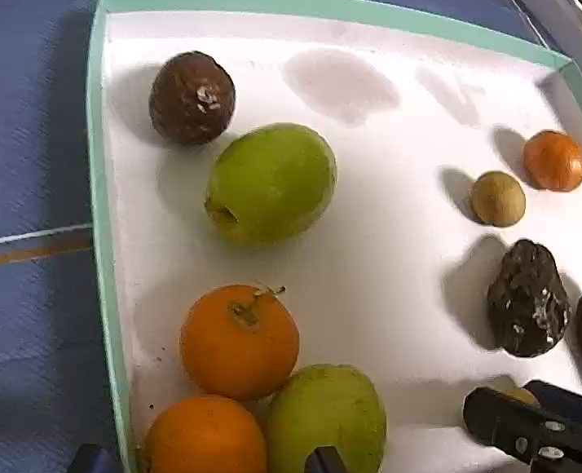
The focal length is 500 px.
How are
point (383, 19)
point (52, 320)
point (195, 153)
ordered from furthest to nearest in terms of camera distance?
point (383, 19) > point (195, 153) > point (52, 320)

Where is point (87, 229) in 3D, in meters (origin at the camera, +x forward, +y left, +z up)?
(0.167, 0.071, 0.004)

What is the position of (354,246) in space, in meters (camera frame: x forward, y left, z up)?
(0.195, -0.025, -0.004)

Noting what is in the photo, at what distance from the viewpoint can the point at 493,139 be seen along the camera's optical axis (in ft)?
0.84

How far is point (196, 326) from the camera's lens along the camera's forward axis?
135 mm

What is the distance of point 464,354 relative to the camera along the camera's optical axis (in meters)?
0.19

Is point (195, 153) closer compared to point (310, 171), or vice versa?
point (310, 171)

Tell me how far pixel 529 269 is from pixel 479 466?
82mm

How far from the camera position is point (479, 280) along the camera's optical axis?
21.0 centimetres

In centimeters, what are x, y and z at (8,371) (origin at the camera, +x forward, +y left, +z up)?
(13.7, 9.0, -4.1)

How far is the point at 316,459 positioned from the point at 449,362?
102mm

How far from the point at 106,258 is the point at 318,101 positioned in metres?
0.13

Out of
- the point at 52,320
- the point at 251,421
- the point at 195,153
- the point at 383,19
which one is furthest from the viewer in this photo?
the point at 383,19

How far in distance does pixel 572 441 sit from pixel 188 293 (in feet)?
0.44

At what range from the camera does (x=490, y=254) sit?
218 millimetres

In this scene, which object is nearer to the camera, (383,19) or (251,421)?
(251,421)

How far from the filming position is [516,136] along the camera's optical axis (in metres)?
0.27

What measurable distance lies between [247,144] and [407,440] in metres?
0.12

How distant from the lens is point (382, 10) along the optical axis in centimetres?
23.4

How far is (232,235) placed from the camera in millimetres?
162

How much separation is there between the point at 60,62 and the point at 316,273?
0.14 meters

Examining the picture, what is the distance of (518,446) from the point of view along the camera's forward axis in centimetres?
15.1

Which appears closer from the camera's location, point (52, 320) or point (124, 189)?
point (52, 320)
